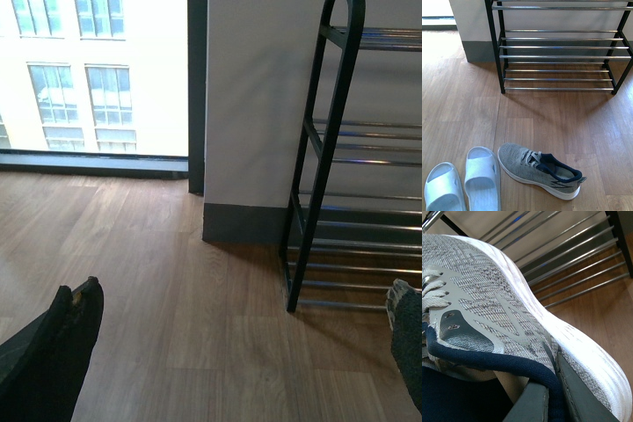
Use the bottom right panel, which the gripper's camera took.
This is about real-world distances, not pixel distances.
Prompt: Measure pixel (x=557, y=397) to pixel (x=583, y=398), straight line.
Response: 1.2 centimeters

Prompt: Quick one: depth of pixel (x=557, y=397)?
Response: 7.1 centimeters

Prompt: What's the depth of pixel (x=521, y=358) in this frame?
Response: 7.3 centimeters

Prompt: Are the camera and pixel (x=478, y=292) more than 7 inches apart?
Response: No

